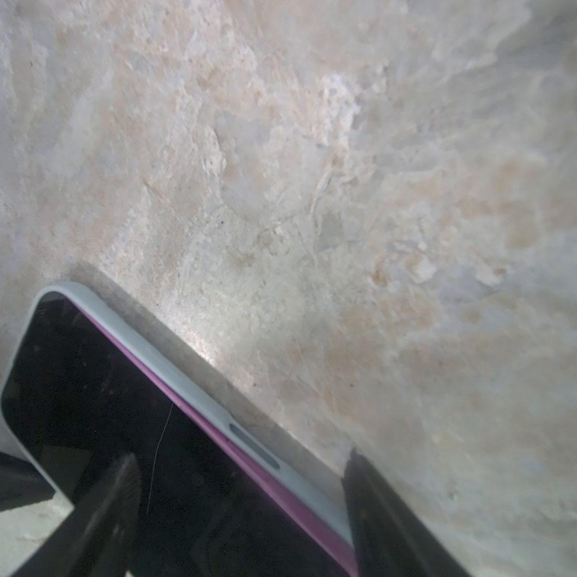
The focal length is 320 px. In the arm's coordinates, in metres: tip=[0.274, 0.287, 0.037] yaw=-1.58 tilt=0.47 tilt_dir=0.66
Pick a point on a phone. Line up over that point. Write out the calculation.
Phone: pixel (97, 399)
Going straight down, the gripper lands at: (251, 446)
Error right in the picture ≈ -0.060 m
Error up in the picture ≈ 0.007 m
Picture right, in the arm's axes = (cos(yaw), sin(yaw)) = (cos(-1.58), sin(-1.58)) = (-0.009, -1.000)
Picture up, in the arm's axes = (-sin(yaw), cos(yaw)) = (1.000, -0.009)
Move = error right * picture right + error up * picture up = -0.060 * (-0.009, -1.000) + 0.007 * (1.000, -0.009) = (0.008, 0.060) m
Target = tip + move = (0.274, 0.287) + (0.008, 0.060) = (0.282, 0.347) m
Distance to move = sqrt(0.008^2 + 0.060^2) = 0.061 m
Lined up before the move (within 0.02 m)? 0.061 >= 0.02, so no
